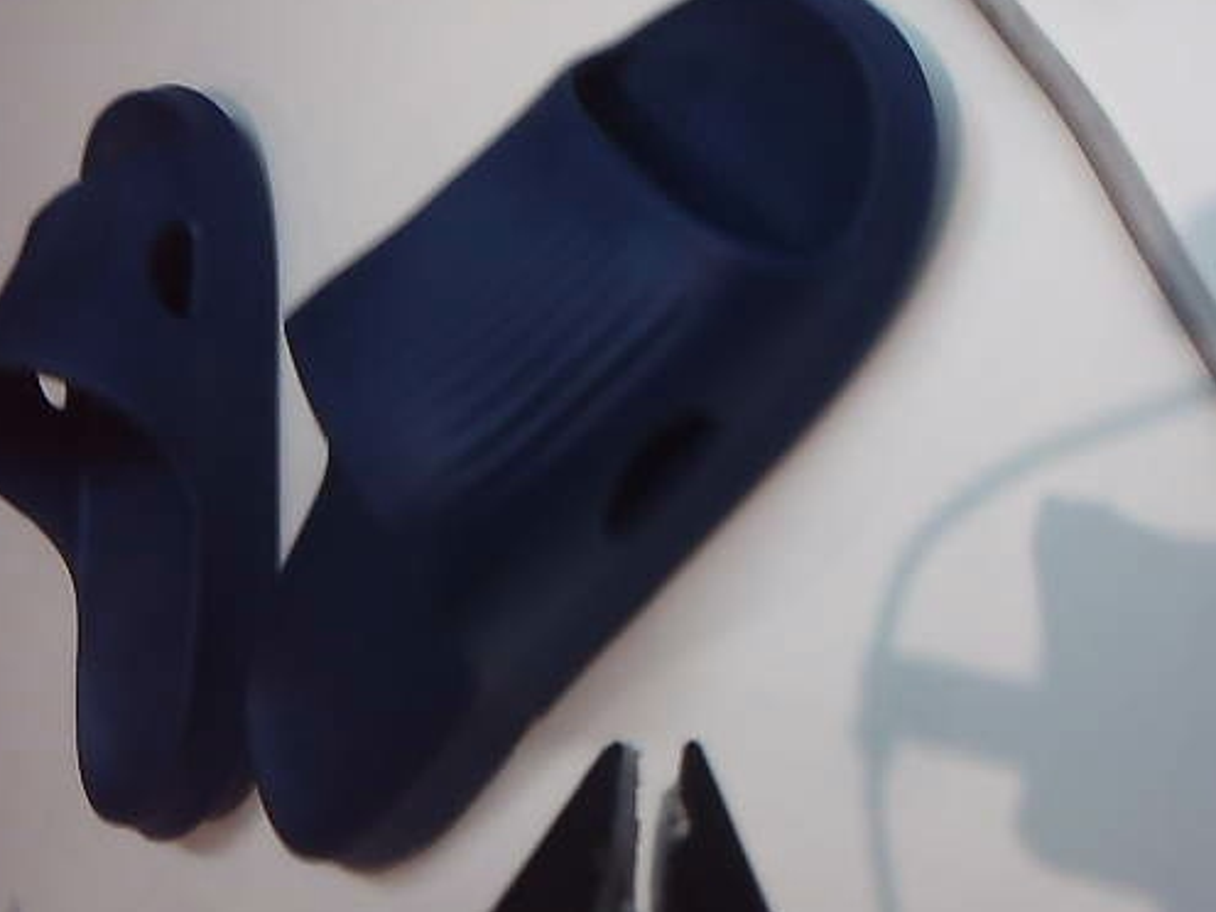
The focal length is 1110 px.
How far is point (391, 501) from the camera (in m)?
0.236
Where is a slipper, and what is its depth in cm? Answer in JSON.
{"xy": [121, 356], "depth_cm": 36.8}
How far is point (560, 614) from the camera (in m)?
0.258
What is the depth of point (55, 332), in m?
0.367
